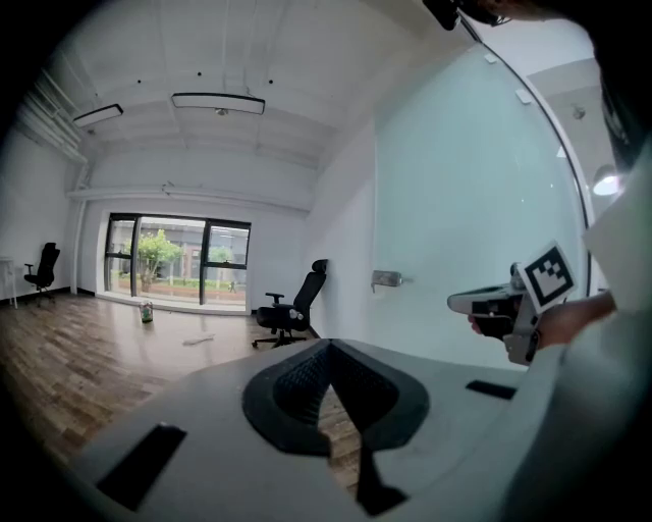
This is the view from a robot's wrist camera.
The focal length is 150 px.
Please tell me the depth of the fitting @ (386,278) as seen from the camera. Close to 0.72 m.
What's the z-distance of pixel (234,189) from the camera? Somewhere near 2.30 m.
At what distance from the camera does pixel (240,143) appear? Around 2.19 m.
Of the two, pixel (354,127) and pixel (418,160), which is closest to the camera? It looks like pixel (418,160) is nearer.
Estimate how far from the lens pixel (235,298) is. Depth: 2.69 m.
Depth estimate for pixel (220,200), please. Estimated at 2.12 m.
